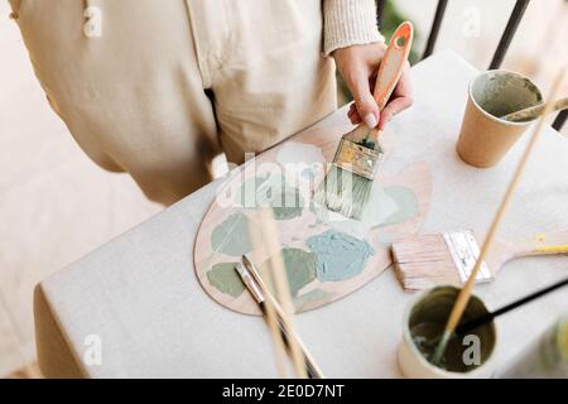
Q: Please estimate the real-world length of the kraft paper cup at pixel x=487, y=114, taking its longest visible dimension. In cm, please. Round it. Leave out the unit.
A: 10
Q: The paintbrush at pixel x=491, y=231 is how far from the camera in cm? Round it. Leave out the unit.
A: 63
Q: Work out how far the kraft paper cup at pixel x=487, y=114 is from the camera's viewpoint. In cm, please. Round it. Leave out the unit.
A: 82
